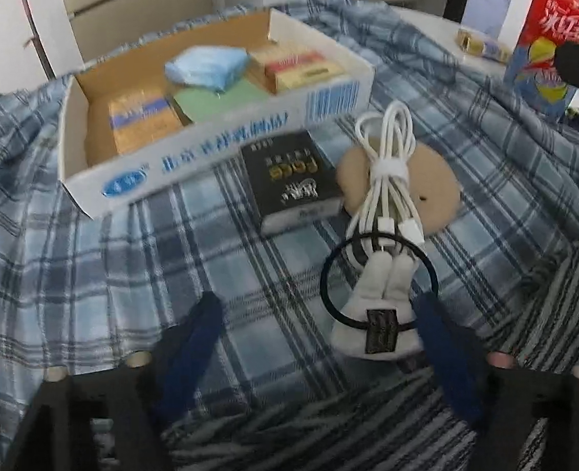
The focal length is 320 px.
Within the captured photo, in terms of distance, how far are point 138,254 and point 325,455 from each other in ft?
0.49

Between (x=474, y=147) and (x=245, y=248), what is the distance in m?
0.20

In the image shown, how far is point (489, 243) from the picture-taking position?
0.18 m

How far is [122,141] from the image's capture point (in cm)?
20.0

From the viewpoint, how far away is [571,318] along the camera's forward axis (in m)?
0.10

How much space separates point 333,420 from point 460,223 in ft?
0.48

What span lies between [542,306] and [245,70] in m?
0.30

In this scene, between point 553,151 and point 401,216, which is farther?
point 553,151

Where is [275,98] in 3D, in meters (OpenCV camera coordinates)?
(-0.011, -0.090, 0.193)

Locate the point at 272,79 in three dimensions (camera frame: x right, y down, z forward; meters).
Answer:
(-0.017, -0.135, 0.250)

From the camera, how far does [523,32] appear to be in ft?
0.71

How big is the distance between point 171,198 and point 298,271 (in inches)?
3.97

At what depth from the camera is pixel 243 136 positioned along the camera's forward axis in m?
0.20

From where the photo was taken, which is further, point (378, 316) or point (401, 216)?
point (401, 216)

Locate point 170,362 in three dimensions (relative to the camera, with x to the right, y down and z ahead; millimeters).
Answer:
(-32, 34, 74)

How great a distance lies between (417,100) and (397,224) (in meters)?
0.17

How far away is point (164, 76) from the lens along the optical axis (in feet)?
0.95

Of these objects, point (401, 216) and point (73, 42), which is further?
point (73, 42)

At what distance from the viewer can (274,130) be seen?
21.6 centimetres

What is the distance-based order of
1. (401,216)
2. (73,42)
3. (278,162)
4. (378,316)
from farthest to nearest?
1. (73,42)
2. (278,162)
3. (401,216)
4. (378,316)

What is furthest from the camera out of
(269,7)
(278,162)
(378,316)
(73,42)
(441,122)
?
(73,42)

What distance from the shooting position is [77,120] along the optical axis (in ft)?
0.73

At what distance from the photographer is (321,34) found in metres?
0.25
